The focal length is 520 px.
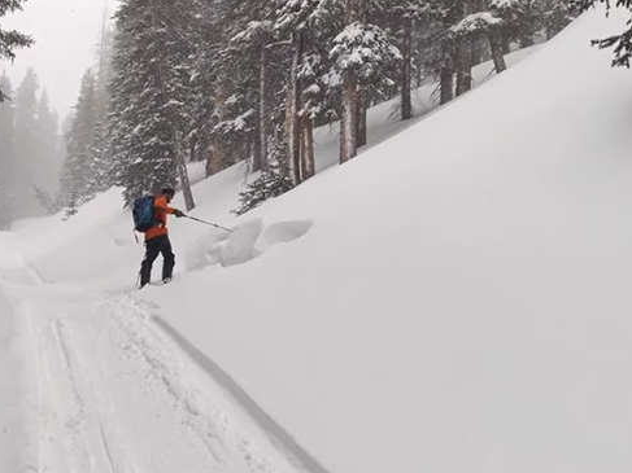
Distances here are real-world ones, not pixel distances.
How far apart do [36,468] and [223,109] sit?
850 inches

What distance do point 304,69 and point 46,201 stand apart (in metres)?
66.4

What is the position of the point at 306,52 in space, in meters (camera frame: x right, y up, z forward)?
(-0.33, 6.40, 17.92)

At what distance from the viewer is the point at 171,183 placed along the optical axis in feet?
83.6

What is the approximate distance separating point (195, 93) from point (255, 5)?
302 inches

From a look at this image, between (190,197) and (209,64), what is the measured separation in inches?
248

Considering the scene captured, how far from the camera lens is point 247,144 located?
86.5 feet

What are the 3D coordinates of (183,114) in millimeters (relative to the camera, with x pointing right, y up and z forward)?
(-5949, 5477, 23015)

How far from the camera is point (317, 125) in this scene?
20068mm

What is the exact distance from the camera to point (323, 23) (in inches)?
635

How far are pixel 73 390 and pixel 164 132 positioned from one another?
20.1 m

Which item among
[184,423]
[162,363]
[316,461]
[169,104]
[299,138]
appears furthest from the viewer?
[169,104]

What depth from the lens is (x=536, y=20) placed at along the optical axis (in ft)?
96.3

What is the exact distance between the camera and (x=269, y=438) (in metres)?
4.29

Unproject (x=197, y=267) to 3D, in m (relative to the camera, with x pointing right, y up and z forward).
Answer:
(-2.63, -0.69, 11.42)

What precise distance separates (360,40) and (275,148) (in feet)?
19.1

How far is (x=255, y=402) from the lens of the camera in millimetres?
4797

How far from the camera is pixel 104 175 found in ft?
153

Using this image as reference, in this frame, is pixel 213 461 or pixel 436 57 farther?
pixel 436 57

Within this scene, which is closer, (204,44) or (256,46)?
(256,46)

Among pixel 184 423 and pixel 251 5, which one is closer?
pixel 184 423

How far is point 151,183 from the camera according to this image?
24.5m

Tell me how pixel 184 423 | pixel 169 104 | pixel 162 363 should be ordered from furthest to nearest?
pixel 169 104, pixel 162 363, pixel 184 423
